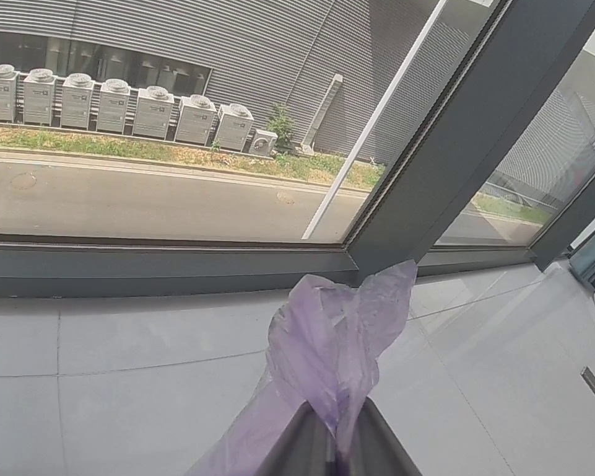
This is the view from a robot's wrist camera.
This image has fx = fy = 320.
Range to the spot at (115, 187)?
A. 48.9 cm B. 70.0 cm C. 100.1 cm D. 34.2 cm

A

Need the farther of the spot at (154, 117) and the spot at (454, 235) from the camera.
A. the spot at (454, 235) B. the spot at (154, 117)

A

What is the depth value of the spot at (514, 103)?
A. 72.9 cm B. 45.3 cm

B

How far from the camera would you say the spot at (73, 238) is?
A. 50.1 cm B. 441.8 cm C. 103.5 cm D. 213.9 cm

A

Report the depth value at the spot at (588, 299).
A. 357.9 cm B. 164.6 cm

B

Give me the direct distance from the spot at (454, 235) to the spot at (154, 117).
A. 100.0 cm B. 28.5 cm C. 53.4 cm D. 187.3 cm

A

